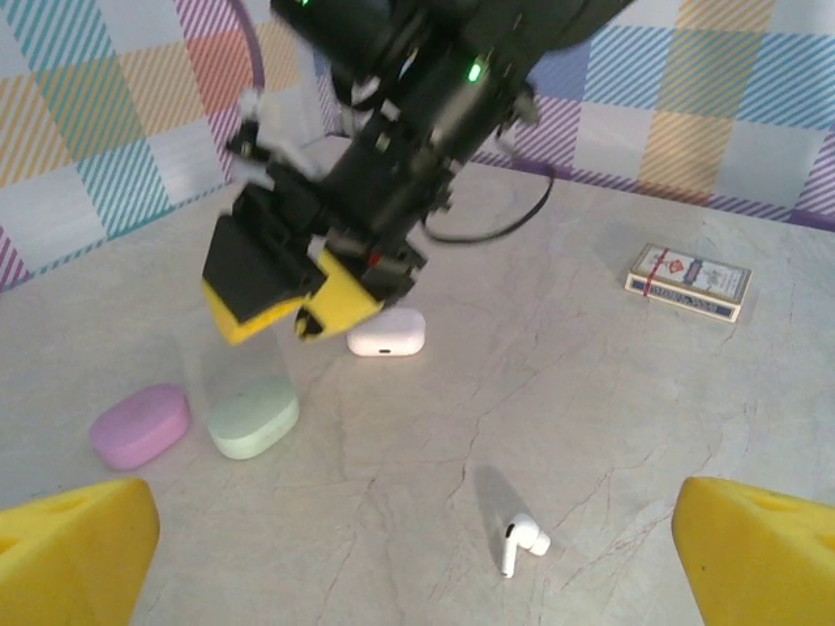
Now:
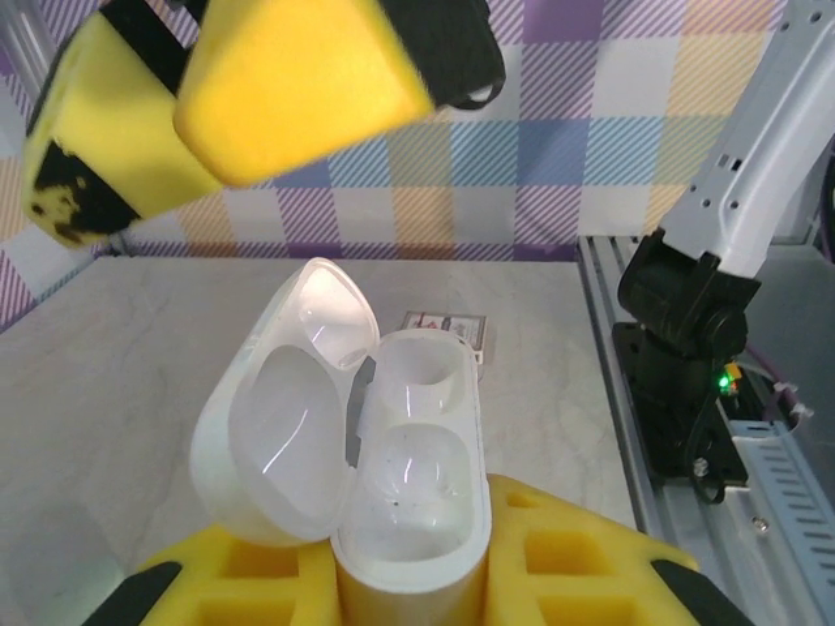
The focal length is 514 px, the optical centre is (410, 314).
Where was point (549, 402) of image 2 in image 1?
[828, 390]
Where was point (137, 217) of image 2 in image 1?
moved
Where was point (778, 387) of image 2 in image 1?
out of view
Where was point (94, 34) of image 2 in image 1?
moved
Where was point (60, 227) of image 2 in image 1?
moved
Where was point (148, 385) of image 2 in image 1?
hidden
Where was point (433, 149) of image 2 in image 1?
[727, 67]
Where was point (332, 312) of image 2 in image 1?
moved
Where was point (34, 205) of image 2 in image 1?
moved
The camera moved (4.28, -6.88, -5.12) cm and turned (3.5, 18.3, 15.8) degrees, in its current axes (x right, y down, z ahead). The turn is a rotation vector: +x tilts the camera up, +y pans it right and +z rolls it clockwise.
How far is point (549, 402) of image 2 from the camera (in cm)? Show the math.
In image 1: (828, 390)
Lens distortion: small
With the camera's turn undone = (828, 390) rotated by (-3.5, -18.3, -15.8) degrees = (615, 329)
Parallax in y = 329 - 402 = -73 px
Pixels from centre = 329 - 314 = 15 px
Depth = (focal length * move down - pixels from centre * move ahead) / parallax = (514 * (-6.88) - 15 * (-5.12)) / (-73) = (-3536.32 - (-76.8)) / (-73) = -3459.52 / (-73) = 47.4 cm
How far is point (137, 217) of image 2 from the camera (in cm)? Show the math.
In image 1: it moved, so can't triangulate
Estimated depth ~ 13.6 cm
